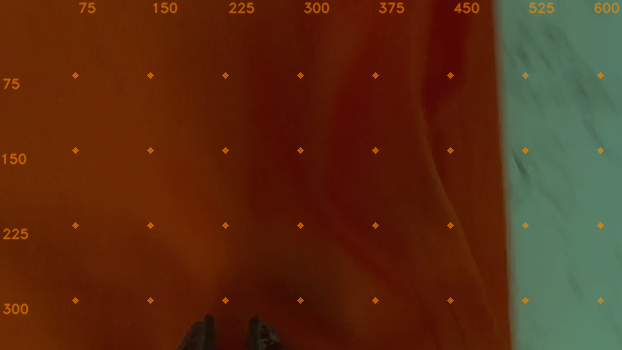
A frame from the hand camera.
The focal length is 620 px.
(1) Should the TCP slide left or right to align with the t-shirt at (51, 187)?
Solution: left
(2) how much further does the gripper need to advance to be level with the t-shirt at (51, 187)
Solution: About 1.1 inches.
